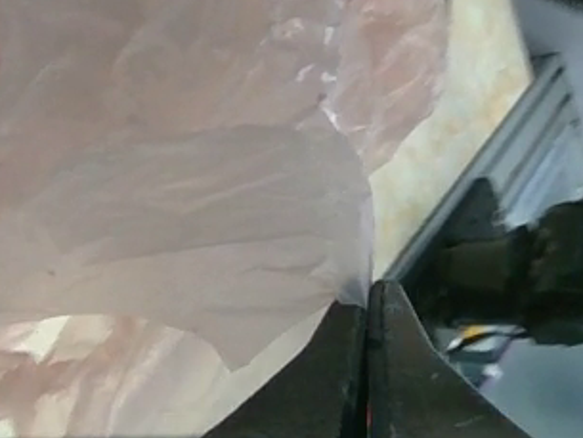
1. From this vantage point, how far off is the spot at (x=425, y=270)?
The camera is 58 centimetres from the spot at (x=425, y=270).
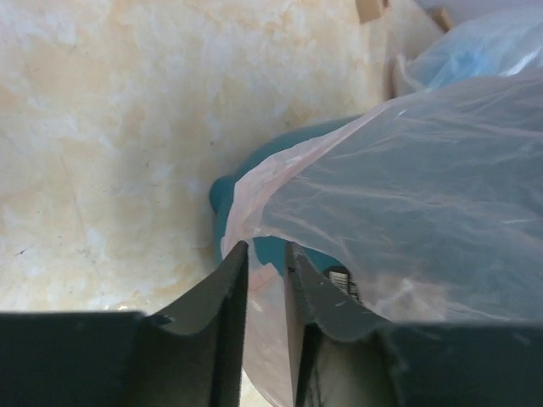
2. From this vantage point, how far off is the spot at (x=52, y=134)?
The camera is 23 centimetres from the spot at (x=52, y=134).
